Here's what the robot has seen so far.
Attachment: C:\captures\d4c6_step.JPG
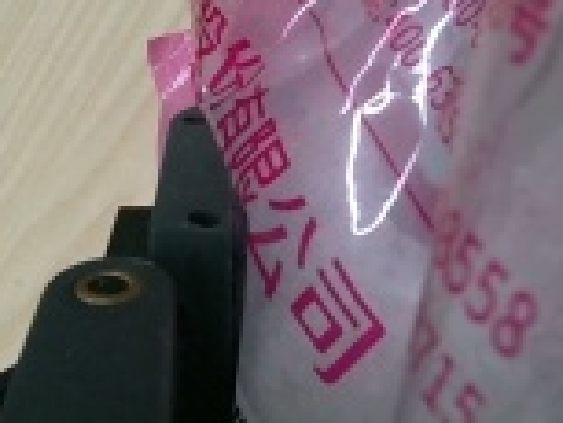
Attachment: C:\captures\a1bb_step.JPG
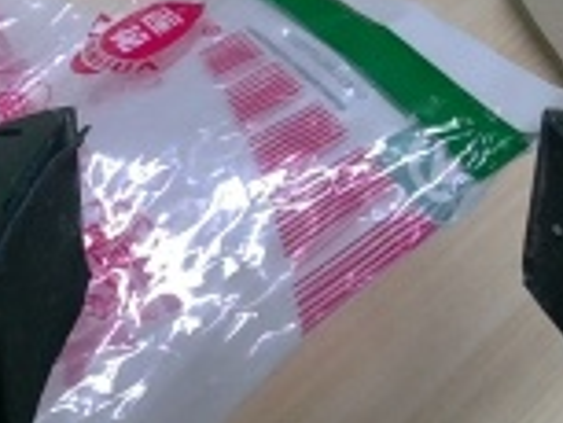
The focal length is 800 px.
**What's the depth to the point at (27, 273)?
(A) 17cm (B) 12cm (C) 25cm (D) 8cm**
D

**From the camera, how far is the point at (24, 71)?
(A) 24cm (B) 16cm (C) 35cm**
B

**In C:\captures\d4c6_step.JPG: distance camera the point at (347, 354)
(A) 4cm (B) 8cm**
B

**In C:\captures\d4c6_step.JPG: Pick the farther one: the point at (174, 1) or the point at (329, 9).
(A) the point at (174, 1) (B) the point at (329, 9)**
A

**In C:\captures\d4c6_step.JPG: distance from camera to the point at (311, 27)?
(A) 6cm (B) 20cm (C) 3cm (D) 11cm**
D

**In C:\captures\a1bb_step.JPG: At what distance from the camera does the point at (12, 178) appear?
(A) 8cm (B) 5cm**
A

